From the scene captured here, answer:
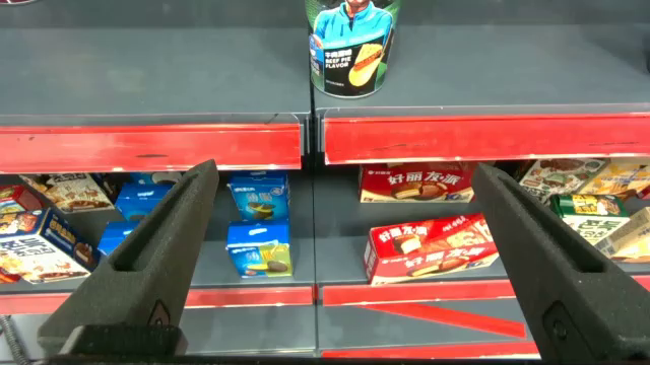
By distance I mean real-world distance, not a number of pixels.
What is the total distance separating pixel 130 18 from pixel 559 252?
45.3 centimetres

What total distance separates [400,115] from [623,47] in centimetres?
24.5

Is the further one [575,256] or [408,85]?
[408,85]

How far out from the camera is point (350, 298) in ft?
1.932

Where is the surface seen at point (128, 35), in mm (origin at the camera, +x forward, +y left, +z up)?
(356, 207, 158)

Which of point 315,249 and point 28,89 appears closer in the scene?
point 28,89

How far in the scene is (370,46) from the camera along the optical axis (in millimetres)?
244

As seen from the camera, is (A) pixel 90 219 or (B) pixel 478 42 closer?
(B) pixel 478 42

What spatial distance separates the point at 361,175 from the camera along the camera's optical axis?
0.637 metres

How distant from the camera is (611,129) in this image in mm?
274

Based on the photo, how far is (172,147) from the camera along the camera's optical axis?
274mm

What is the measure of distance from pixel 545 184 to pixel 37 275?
0.837m

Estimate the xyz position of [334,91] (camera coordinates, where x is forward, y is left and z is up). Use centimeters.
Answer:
(27.5, -1.1, 7.5)

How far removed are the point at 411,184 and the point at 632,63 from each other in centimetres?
36.2

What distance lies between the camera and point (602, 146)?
0.915 ft

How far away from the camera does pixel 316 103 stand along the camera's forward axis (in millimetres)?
277

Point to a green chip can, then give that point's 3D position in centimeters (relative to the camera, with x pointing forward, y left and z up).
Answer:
(351,46), at (24.3, -2.2, 10.0)

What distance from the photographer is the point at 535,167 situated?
48.5 centimetres
